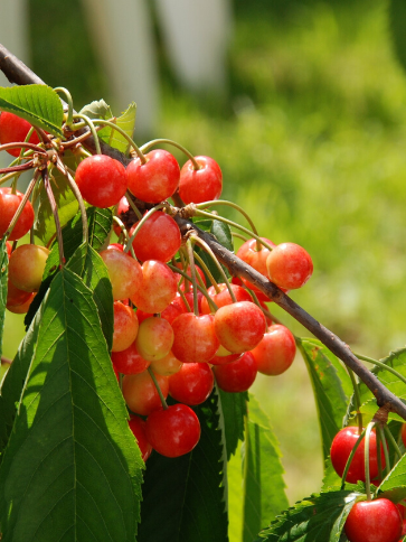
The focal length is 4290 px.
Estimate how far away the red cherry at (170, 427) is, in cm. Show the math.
Endpoints: (146, 429), (200, 429)
Actual size ~ 2.1 cm
Apparent size = 200 - 146 = 54 px
Depth = focal length * actual size / apparent size = 4290 * 2.1 / 54 = 166.8 cm
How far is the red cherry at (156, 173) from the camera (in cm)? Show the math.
Endpoints: (153, 149), (153, 203)
Actual size ~ 2.0 cm
Apparent size = 203 - 149 = 54 px
Depth = focal length * actual size / apparent size = 4290 * 2.0 / 54 = 158.9 cm
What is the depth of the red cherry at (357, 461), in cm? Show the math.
Endpoints: (355, 425), (355, 483)
Actual size ~ 2.2 cm
Apparent size = 483 - 425 = 58 px
Depth = focal length * actual size / apparent size = 4290 * 2.2 / 58 = 162.7 cm
